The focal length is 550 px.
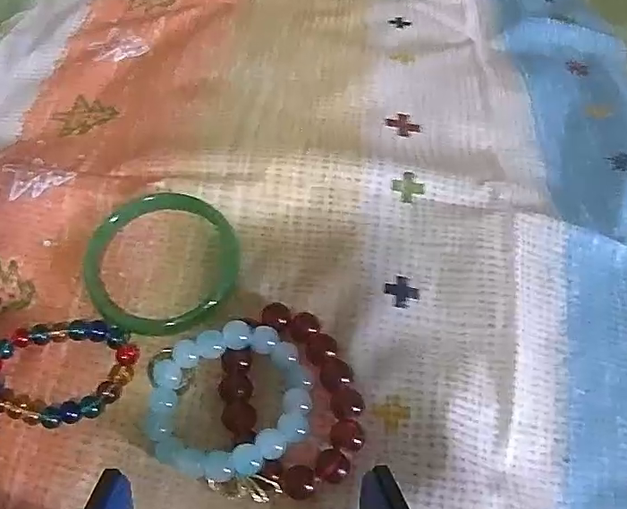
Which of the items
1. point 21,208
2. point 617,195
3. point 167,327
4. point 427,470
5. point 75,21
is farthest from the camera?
point 75,21

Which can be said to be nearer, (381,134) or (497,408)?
(497,408)

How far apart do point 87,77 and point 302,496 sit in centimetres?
28.9

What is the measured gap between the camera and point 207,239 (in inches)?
10.15

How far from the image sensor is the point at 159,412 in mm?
205

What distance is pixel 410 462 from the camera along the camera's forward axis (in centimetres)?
19.9

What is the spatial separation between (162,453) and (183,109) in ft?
0.645

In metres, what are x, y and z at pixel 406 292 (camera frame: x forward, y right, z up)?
(0.244, 0.042, -0.016)

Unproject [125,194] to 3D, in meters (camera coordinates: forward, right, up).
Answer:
(0.265, -0.093, 0.032)

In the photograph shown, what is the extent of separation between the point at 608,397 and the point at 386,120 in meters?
0.188

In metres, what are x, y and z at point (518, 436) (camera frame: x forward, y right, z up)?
(0.209, 0.087, -0.072)

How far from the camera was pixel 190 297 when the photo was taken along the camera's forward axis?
0.241 metres

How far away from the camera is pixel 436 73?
1.106 feet

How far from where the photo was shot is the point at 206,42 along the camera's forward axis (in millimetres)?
350

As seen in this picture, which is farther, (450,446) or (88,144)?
(88,144)

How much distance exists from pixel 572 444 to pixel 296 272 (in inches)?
5.74

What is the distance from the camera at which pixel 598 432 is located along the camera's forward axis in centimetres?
21.3

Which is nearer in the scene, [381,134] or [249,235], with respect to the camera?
[249,235]

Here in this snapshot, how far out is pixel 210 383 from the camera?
218mm

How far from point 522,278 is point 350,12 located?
23.9 centimetres

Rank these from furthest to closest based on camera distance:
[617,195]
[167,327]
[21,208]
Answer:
[617,195] → [21,208] → [167,327]

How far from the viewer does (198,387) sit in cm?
21.6

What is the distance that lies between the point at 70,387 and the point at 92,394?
1.1cm
